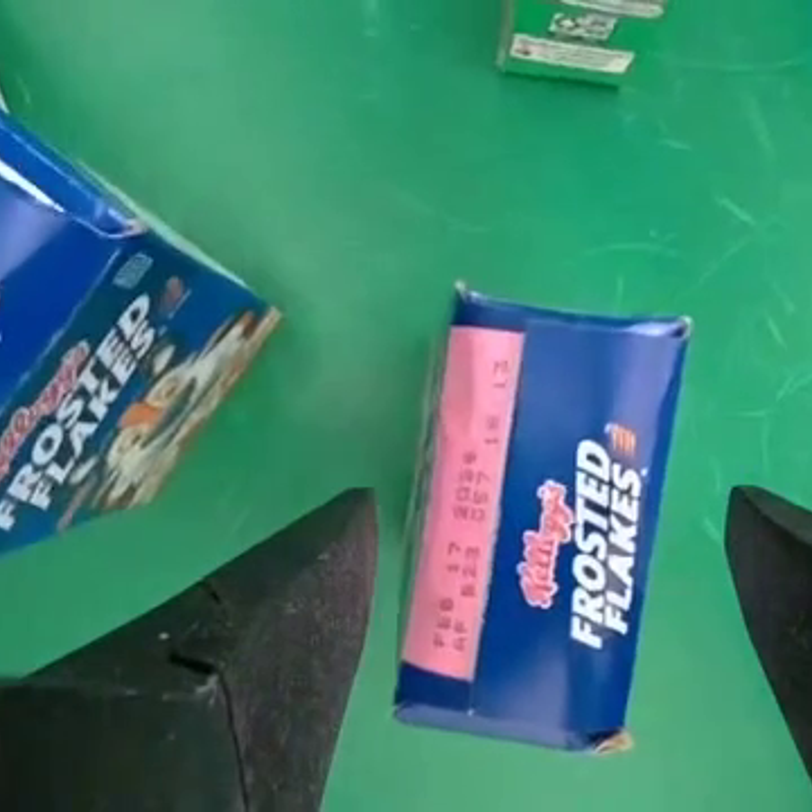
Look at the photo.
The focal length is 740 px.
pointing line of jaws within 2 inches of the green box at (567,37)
no

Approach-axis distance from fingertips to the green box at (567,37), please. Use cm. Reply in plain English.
For the fingertips to be even with the green box at (567,37), the arm must advance 14.2 centimetres.

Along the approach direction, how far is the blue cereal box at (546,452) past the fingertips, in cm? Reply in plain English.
The blue cereal box at (546,452) lies ahead of the gripper tips, along the gripper axis, by 1.3 centimetres.

